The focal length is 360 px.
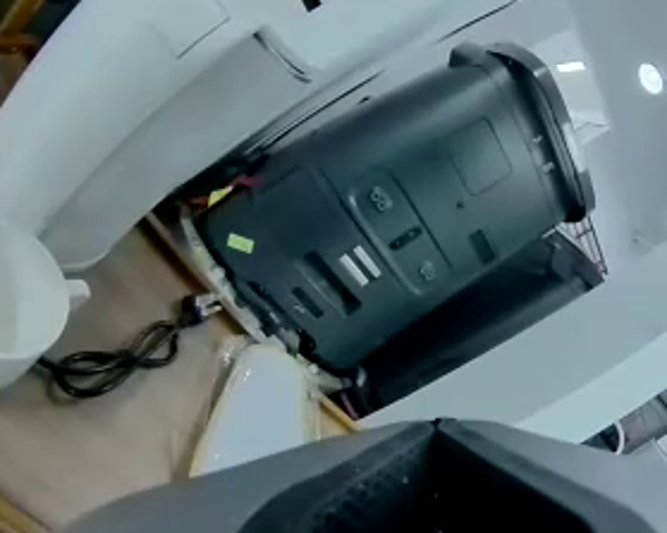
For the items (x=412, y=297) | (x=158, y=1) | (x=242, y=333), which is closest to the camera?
(x=158, y=1)

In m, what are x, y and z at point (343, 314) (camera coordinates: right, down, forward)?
(0.023, 0.128, 0.973)

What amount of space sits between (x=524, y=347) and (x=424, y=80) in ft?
2.370

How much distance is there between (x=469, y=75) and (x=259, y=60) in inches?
29.08

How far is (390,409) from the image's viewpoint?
0.955m

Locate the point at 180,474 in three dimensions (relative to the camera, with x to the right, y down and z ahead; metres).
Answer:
(-0.133, 0.168, 0.280)

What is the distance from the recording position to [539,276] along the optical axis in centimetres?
110.7

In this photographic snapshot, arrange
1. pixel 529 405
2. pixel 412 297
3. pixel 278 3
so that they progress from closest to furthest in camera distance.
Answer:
pixel 278 3 → pixel 529 405 → pixel 412 297

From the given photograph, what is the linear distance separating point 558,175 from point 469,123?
0.282 m

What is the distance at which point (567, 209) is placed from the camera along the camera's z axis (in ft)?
2.702

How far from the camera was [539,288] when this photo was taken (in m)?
1.088

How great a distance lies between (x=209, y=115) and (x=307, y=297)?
2.463 ft

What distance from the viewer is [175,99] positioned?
0.188m

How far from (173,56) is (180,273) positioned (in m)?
0.308

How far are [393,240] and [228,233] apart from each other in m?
0.400

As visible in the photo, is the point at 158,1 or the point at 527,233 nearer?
the point at 158,1

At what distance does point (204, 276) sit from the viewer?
0.402 meters

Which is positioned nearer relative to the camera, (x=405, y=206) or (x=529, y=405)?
(x=529, y=405)

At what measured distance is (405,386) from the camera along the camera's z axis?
1.207 m

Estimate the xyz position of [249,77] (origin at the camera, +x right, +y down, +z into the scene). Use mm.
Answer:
(-50, -104, 193)

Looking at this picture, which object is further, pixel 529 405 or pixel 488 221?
pixel 488 221

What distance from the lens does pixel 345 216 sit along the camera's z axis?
2.769ft

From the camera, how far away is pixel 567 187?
0.773 m
